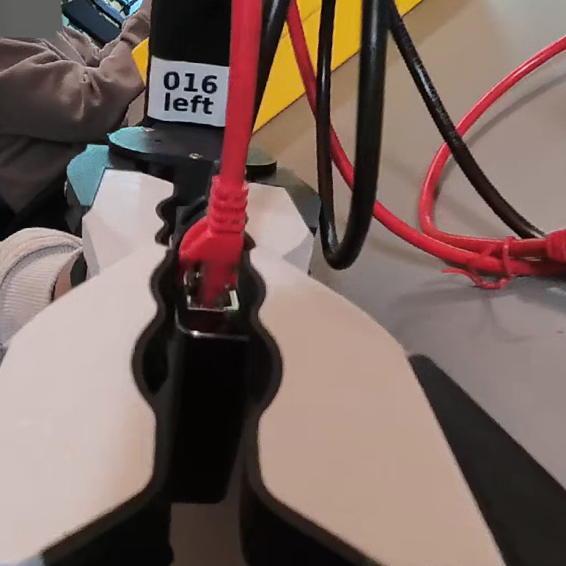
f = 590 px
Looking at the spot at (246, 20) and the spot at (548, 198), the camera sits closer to the spot at (246, 20).
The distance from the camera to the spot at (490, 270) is 9 inches.
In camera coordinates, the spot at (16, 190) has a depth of 45 inches.
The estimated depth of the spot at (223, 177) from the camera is 5 inches.
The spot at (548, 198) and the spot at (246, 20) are 7 inches apart.
